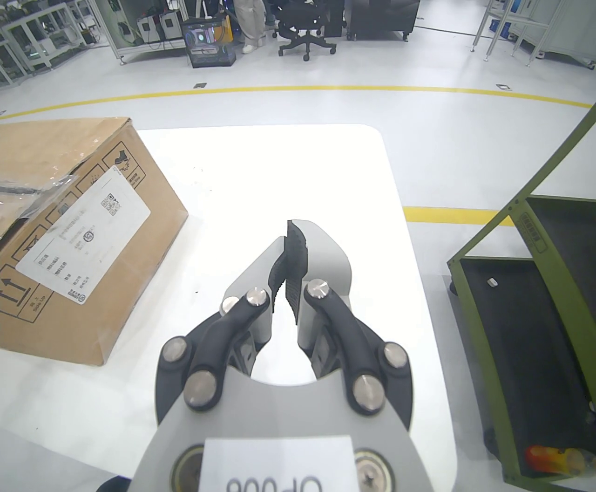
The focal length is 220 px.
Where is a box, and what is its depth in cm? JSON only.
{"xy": [91, 215], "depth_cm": 22.2}
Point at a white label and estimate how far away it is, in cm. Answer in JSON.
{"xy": [75, 253], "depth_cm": 21.2}
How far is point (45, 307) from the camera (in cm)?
19.0
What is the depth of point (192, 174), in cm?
43.2
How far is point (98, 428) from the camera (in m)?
0.216
